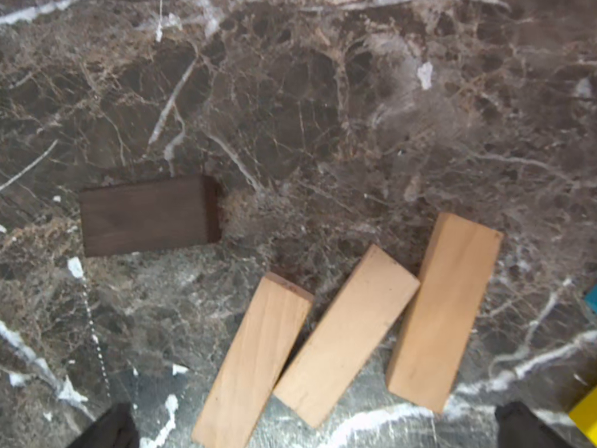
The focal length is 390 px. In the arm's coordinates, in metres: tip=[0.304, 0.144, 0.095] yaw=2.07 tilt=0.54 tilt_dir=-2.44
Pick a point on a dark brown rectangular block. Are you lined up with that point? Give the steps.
Dark brown rectangular block: at (150, 215)
Where the gripper would land: (336, 346)
Error right in the picture ≈ -0.082 m
Error up in the picture ≈ 0.052 m
Picture right, in the arm's axes = (cos(yaw), sin(yaw)) = (cos(2.07), sin(2.07)) = (-0.479, 0.878)
Picture up, in the arm's axes = (-sin(yaw), cos(yaw)) = (-0.878, -0.479)
Move = error right · picture right + error up · picture up = -0.082 · (-0.479, 0.878) + 0.052 · (-0.878, -0.479) = (-0.006, -0.097) m
New position = tip + move = (0.304, 0.144) + (-0.006, -0.097) = (0.298, 0.047) m
Length of the move = √((-0.006)² + (-0.097)²) = 0.097 m
Lined up (within 0.02 m)? 0.097 ≥ 0.02, so no
